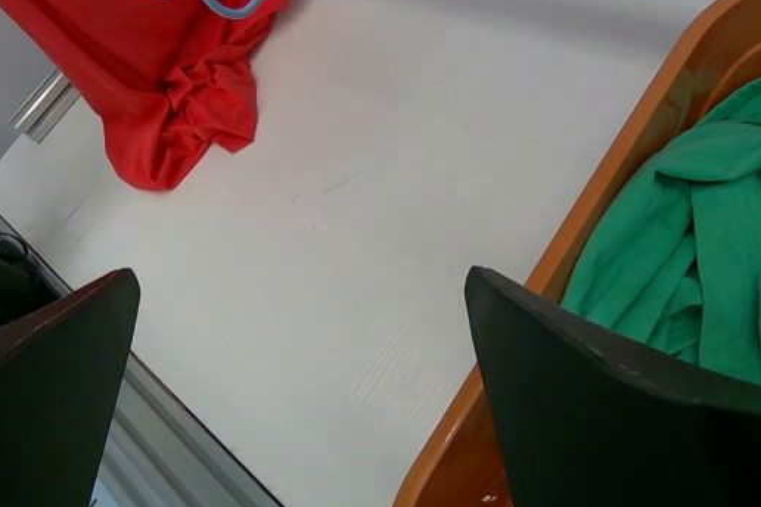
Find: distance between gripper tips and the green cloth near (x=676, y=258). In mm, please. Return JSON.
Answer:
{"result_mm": 203}
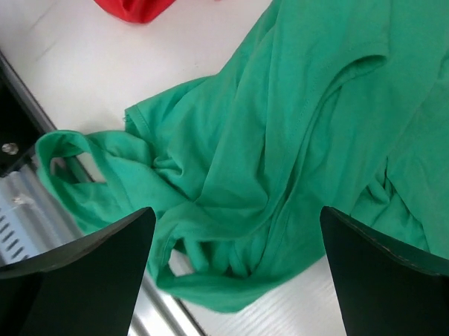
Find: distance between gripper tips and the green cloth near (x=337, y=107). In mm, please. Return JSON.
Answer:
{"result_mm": 126}
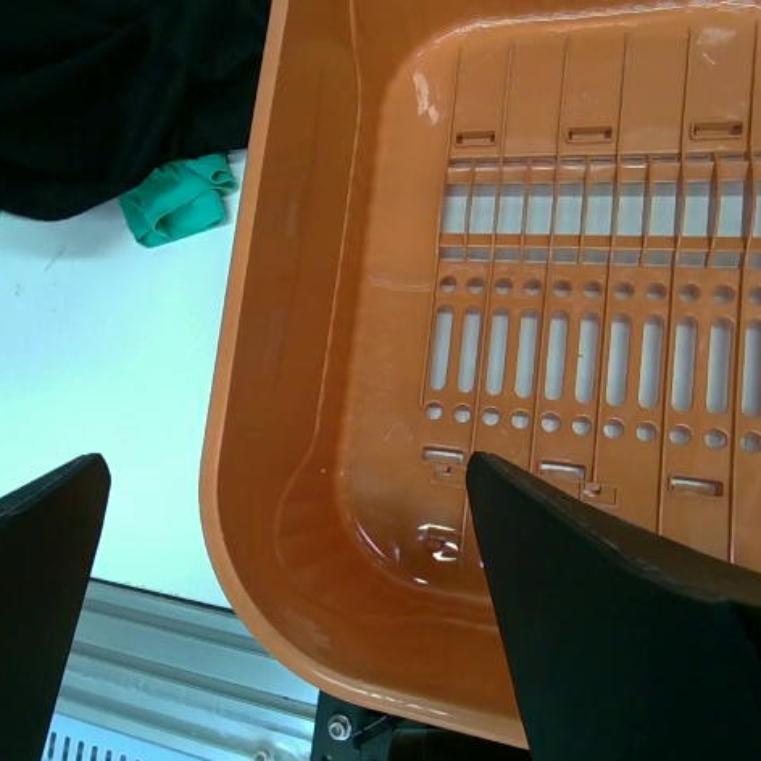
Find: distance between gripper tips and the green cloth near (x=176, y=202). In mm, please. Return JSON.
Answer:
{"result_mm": 343}
